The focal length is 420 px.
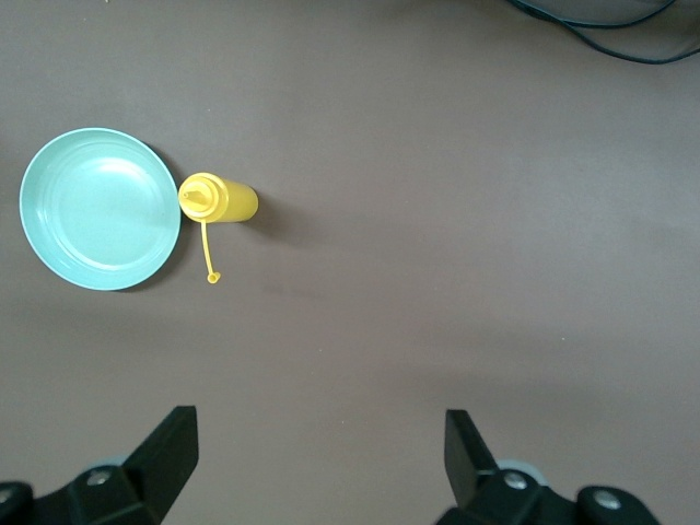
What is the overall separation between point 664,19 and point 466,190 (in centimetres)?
30.5

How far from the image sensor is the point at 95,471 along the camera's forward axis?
0.350ft

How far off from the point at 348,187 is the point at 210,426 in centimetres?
37.0

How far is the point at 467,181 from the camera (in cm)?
52.8

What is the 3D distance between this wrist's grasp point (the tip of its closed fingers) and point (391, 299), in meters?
0.387

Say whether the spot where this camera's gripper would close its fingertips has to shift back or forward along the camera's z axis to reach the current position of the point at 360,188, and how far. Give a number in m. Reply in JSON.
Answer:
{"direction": "forward", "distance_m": 0.367}

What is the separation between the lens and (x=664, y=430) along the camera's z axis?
1.843 feet

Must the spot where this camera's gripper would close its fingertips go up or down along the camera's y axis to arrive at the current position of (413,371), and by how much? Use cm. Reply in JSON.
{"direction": "down", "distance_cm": 8.1}

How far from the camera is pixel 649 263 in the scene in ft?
1.758

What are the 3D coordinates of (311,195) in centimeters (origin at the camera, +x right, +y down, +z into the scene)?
(-5.2, -8.7, 53.3)

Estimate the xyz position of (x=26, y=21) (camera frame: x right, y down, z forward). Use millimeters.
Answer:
(-399, -298, 516)

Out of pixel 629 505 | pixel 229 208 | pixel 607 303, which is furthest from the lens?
pixel 607 303

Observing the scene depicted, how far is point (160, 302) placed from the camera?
554 mm

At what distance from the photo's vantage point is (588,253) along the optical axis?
0.536 m

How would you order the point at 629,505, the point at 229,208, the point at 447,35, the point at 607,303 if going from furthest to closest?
the point at 607,303 > the point at 447,35 > the point at 229,208 > the point at 629,505

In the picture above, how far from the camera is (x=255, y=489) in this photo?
58.3 centimetres

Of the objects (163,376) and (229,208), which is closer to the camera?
(229,208)

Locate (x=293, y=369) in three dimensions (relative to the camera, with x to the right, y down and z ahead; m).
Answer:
(-0.078, 0.138, 0.560)

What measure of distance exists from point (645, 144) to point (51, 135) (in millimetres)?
744

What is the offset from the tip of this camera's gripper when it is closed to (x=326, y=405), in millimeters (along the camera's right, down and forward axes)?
(-25, 128, 401)

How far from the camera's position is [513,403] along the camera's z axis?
0.561 metres

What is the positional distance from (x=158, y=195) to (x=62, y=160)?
0.124m

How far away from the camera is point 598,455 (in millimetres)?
568

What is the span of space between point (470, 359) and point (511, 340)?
2.27 inches

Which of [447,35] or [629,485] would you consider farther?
[629,485]

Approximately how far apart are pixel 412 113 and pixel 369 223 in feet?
0.478

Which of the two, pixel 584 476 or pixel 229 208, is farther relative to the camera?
pixel 584 476
